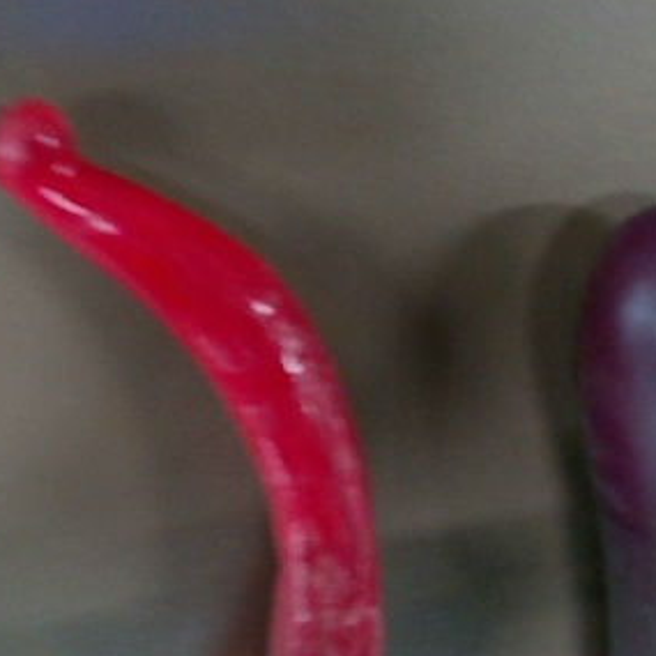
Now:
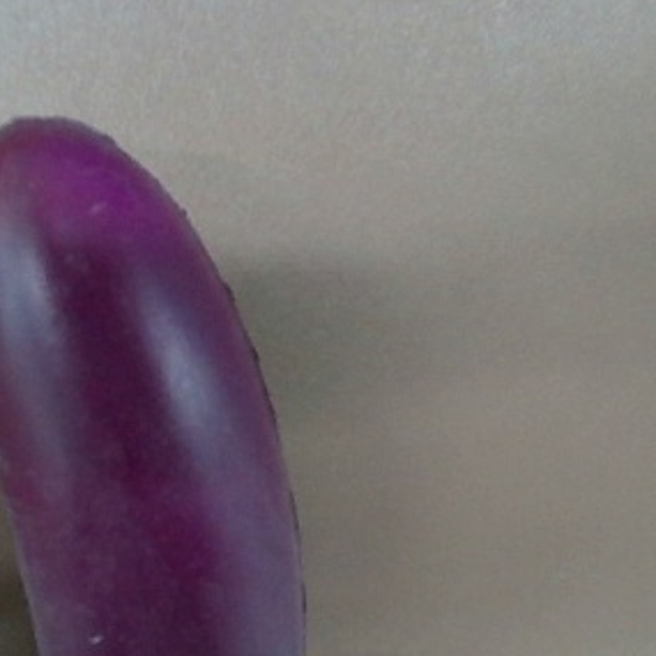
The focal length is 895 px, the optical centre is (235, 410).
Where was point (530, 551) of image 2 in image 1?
out of view
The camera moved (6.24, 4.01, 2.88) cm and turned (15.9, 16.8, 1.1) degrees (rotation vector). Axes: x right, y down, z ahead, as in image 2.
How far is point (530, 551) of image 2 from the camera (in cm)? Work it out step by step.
In image 1: out of view, so can't triangulate
Depth by eye ≈ 19.1 cm
